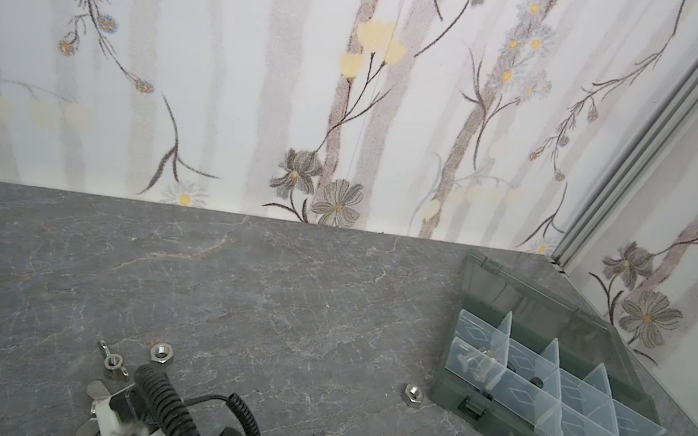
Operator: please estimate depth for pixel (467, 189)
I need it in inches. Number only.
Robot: 32.4
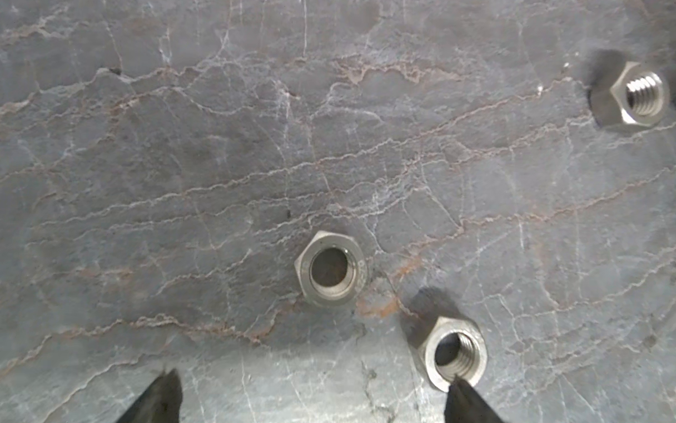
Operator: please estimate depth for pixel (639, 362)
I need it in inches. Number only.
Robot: 6.6
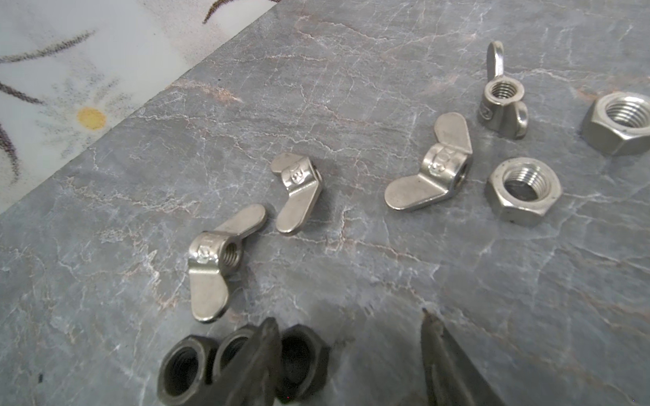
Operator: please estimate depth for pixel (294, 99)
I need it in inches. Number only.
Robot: 7.4
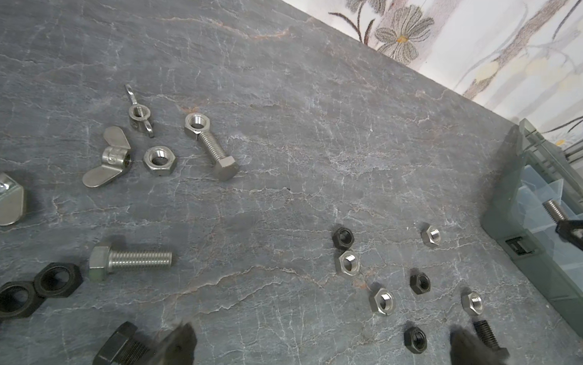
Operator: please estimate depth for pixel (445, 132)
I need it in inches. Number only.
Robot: 17.4
